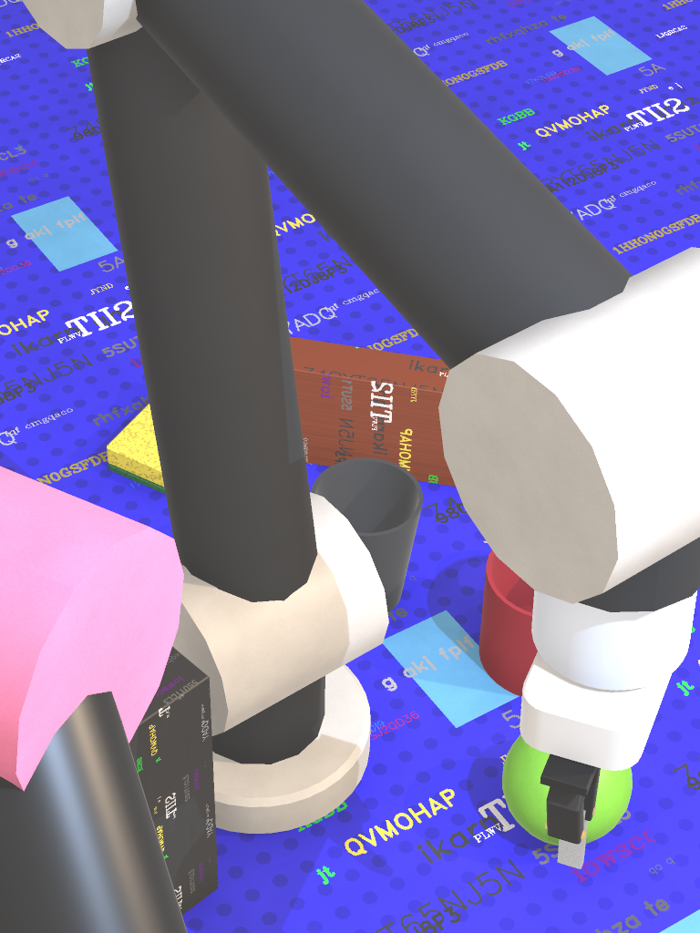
Q: What's the distance between the spot at (142, 604) and the spot at (674, 259) (meters)?
A: Looks like 0.353m.
Q: Of the spot at (120, 121) and the spot at (142, 604), which one is farther from the camera?
A: The spot at (120, 121) lies farther out.
Q: If you measured straight from the spot at (308, 343) to the spot at (120, 121) with a ruler, what would you get (meters)?
A: Straight line: 0.485m.
Q: Can you tell how far the spot at (159, 257) is from the camera (meters)?
A: Maybe 1.081m.
Q: Which sits in front relative to the camera, the spot at (308, 343) or the spot at (291, 768)?
A: The closer one is the spot at (291, 768).
Q: The spot at (674, 259) — depth (meters)?
A: Around 0.867m.
